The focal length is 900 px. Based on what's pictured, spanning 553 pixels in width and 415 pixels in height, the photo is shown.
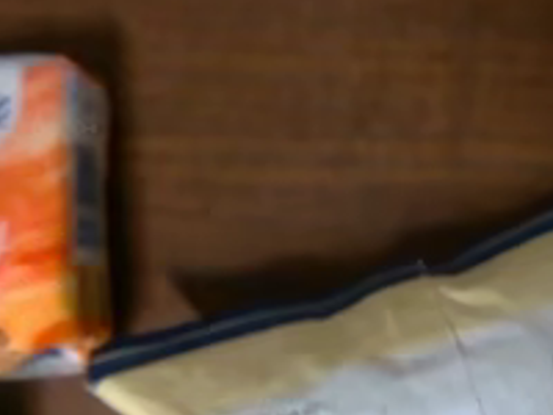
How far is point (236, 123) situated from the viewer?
0.231 metres

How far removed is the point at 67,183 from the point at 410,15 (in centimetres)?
9.1

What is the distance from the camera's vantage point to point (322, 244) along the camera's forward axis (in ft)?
0.731

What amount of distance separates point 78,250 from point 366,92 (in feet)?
0.258

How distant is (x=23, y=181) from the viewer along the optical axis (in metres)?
0.211

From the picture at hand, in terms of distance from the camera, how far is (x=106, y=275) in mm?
224

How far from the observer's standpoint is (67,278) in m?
0.209

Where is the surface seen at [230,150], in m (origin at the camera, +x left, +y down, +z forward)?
(0.011, -0.014, 0.231)

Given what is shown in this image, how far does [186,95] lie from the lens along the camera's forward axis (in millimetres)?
235

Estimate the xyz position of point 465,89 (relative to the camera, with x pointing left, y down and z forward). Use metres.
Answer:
(-0.046, -0.028, 0.217)

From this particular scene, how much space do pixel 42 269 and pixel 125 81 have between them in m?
0.058

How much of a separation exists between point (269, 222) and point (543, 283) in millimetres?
69

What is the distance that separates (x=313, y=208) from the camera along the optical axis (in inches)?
8.83

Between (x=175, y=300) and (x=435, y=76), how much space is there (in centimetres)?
8.5

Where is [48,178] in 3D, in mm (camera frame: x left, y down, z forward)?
(52, -6, 212)

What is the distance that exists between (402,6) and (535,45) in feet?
0.109

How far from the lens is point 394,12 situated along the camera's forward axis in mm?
223

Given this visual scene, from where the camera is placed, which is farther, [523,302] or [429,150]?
[429,150]

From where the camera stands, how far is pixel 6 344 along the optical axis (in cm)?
20.8

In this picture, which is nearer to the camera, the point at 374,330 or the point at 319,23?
the point at 374,330
